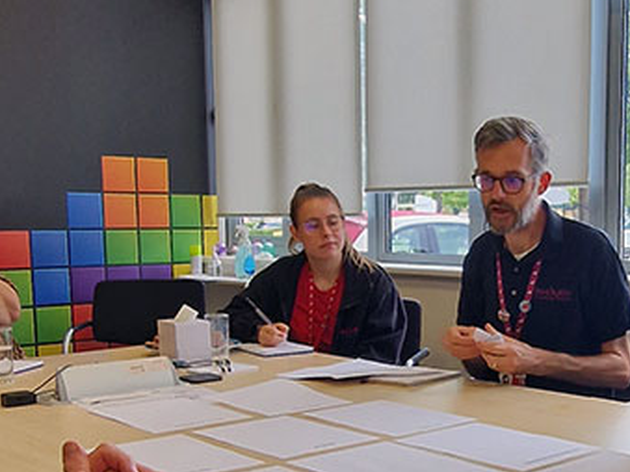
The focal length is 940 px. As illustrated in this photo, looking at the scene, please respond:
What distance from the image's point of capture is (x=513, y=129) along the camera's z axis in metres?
2.81

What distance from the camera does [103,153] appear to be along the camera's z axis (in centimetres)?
538

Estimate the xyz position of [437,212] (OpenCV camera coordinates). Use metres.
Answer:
(0.62, -0.11, 4.77)

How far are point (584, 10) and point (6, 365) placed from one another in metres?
2.71

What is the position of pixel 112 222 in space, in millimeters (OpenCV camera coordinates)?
(-1147, -69, 5399)

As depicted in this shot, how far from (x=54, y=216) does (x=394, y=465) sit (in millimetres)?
3961

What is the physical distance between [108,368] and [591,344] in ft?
4.49

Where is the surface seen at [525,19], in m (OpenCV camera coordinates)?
(0.91, -0.92, 4.16)

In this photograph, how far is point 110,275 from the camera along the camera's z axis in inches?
211

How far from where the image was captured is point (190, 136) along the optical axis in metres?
5.80

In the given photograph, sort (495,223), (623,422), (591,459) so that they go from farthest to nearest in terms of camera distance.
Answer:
(495,223), (623,422), (591,459)

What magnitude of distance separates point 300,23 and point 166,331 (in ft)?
9.93

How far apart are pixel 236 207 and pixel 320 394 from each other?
361cm

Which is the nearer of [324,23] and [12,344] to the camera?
[12,344]

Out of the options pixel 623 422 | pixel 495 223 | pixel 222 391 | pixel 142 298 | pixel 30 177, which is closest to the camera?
pixel 623 422

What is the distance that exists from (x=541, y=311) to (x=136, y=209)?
3267 millimetres

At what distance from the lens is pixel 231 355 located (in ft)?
9.67

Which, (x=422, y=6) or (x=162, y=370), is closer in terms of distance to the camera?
(x=162, y=370)

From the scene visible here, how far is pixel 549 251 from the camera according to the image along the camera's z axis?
2776 mm

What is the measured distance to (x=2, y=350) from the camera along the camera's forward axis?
2.47 metres

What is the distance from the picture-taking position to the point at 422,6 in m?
4.61

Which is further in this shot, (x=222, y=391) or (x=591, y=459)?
(x=222, y=391)

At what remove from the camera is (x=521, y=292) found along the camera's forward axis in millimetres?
2823
